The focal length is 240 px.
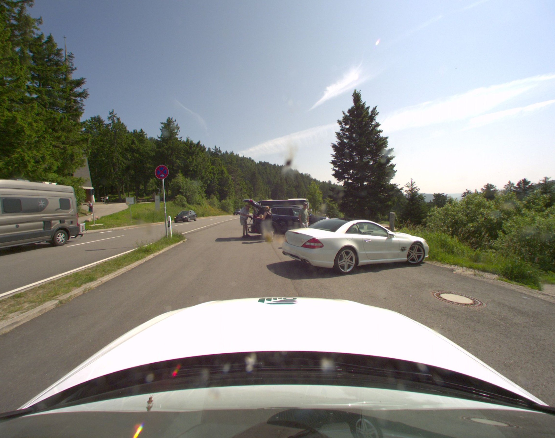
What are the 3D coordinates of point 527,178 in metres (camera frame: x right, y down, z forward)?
(84.69, -13.69, 80.23)

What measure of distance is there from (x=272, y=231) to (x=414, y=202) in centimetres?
2402

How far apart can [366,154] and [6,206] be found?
66.9ft

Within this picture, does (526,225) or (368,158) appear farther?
(368,158)

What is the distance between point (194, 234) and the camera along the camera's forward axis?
44.9ft

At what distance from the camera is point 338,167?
72.8 ft

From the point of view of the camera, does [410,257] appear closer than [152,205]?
Yes

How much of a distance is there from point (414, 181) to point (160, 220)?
3276 centimetres

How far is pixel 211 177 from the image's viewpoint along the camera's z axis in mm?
75638

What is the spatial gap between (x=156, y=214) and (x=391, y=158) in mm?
28812

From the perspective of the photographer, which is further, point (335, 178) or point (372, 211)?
point (335, 178)

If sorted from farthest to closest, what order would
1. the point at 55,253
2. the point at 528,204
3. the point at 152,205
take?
the point at 152,205
the point at 528,204
the point at 55,253

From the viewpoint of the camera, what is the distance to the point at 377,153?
63.3ft

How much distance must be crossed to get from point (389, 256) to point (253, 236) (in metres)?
7.49

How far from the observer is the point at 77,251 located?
28.4ft

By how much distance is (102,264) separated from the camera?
6054 millimetres

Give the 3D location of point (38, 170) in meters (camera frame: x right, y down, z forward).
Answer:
(-17.95, -3.61, 17.34)

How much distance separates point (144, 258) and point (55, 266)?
2.08 metres

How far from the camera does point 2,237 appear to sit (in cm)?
776

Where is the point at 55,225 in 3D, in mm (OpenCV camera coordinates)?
(-9244, 247, 9702)

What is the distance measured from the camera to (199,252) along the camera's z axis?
8109mm

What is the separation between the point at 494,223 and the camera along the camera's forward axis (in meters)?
16.9

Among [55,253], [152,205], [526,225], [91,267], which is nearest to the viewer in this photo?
[91,267]
